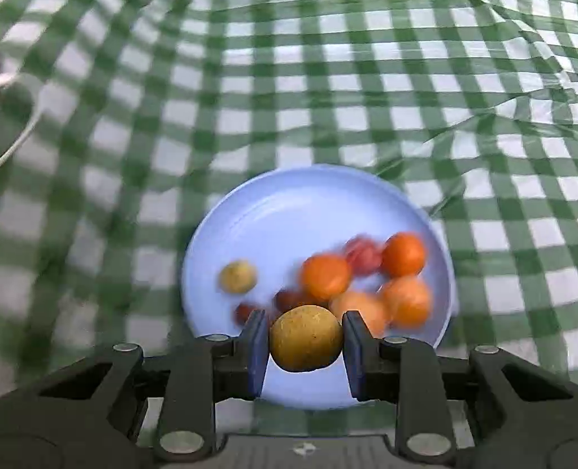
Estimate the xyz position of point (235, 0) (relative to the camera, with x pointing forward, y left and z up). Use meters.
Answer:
(0.510, 0.076, 0.320)

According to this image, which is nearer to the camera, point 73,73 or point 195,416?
point 195,416

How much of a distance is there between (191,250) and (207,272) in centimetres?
2.0

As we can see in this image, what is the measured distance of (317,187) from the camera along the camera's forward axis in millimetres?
358

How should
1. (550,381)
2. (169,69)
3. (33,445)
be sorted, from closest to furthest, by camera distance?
1. (33,445)
2. (550,381)
3. (169,69)

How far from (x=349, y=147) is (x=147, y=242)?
212 mm

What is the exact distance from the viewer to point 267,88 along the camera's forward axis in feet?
1.481

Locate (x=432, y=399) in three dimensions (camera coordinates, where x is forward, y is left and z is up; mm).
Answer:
(72, -27, -32)

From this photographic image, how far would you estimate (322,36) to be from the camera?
50.4cm

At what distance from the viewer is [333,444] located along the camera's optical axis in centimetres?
6.1

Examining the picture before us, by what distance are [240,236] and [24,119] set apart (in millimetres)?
199

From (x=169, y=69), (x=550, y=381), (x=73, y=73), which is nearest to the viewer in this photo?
(x=550, y=381)

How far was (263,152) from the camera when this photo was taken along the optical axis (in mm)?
398

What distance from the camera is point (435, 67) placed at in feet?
1.548

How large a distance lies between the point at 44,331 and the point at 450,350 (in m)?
0.279

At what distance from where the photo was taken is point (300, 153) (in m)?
0.401

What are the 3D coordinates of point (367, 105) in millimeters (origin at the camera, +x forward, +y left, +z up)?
(437, -85, 141)

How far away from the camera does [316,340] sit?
0.414ft

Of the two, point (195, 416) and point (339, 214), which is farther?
point (339, 214)

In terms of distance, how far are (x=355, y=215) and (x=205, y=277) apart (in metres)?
0.133

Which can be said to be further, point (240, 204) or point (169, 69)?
point (169, 69)

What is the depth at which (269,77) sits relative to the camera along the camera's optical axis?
462 mm

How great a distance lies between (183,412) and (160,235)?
283 mm
